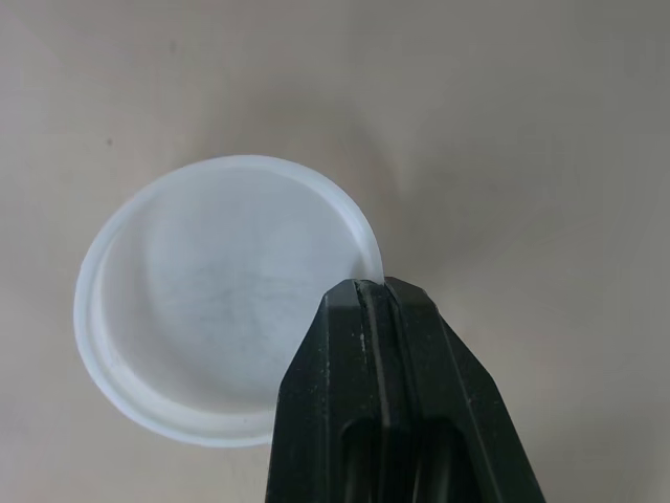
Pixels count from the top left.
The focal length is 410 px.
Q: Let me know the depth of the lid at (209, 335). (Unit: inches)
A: 4.1 in
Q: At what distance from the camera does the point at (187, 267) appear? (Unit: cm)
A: 10.1 cm
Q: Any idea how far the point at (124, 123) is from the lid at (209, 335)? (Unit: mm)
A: 61 mm
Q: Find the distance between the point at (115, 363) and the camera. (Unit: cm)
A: 9.5 cm
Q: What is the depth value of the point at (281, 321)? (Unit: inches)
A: 4.2 in
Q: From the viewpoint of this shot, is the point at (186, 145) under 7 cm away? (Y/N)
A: N
